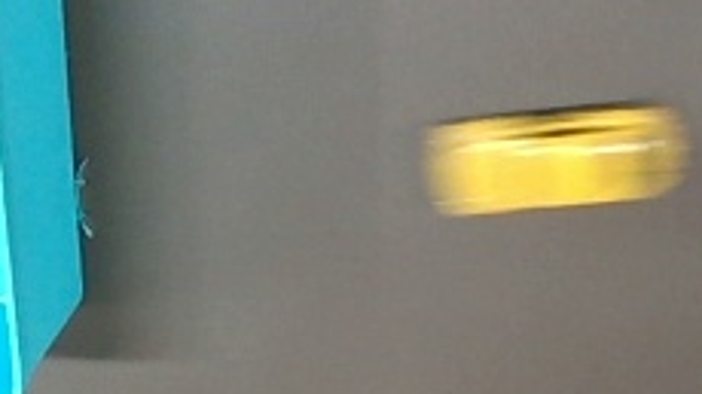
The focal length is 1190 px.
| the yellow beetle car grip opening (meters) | 0.052 |
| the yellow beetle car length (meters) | 0.135 |
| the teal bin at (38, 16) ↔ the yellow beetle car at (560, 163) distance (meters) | 0.261 |
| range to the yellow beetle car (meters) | 0.601 |
